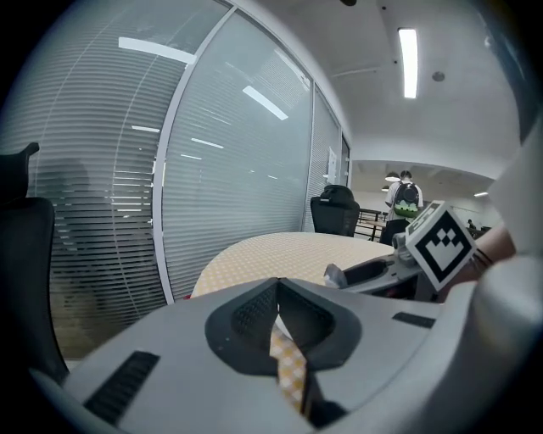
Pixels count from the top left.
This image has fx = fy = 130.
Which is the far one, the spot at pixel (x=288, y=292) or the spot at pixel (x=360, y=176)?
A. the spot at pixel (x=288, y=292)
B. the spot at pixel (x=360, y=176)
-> B
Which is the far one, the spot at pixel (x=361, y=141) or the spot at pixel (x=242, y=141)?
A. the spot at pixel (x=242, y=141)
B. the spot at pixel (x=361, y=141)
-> B
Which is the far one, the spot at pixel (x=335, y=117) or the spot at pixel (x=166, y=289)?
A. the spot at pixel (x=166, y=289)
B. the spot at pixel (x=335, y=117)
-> B
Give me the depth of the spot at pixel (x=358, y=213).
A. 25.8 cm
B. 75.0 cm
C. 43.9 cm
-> B
